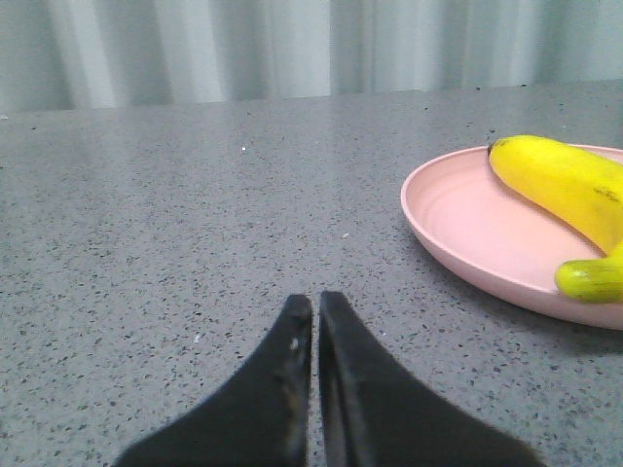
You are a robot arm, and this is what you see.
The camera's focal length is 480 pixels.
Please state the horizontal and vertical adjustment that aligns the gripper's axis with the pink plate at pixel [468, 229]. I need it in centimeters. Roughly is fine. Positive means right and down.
10, 4

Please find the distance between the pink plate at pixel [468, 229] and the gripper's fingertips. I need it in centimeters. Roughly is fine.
21

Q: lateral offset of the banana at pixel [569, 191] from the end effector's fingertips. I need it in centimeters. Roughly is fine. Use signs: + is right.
15

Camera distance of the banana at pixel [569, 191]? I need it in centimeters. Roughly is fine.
28

